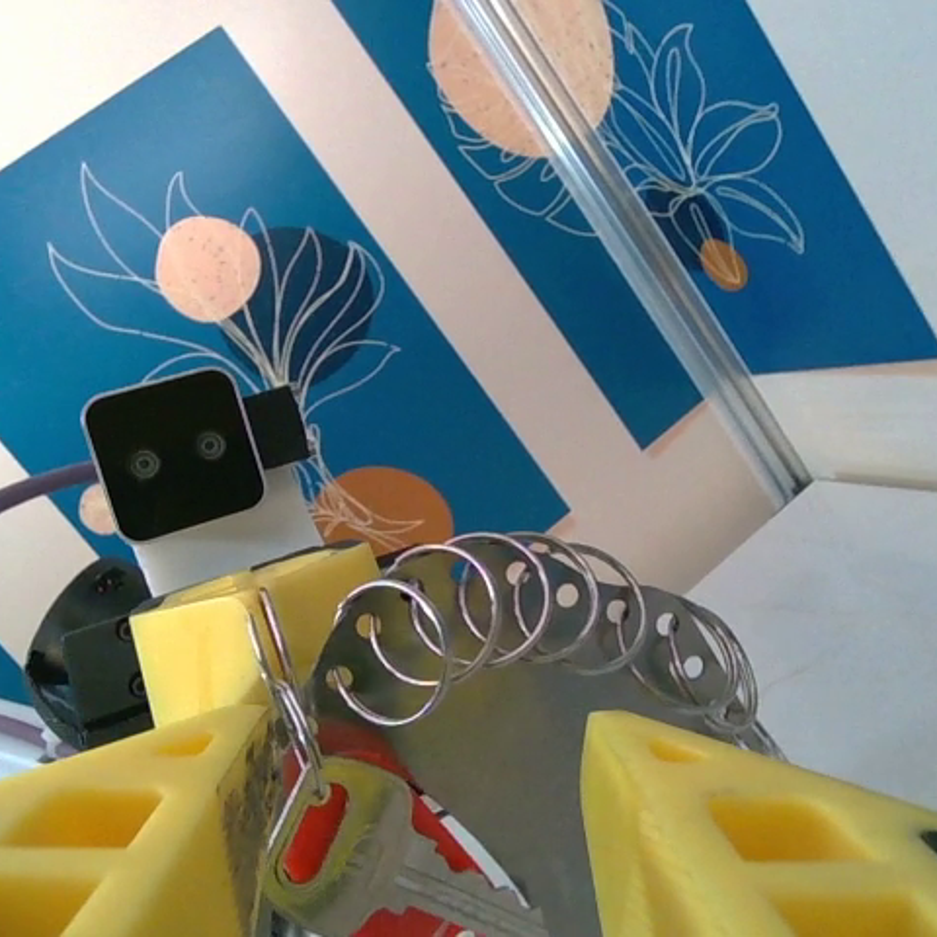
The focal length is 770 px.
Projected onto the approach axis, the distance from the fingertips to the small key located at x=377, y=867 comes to 0.011 metres.
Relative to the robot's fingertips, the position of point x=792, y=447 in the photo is higher.
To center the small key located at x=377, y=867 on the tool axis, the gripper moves 0.008 metres left and 0.039 metres down.
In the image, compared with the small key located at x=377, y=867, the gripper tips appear higher.
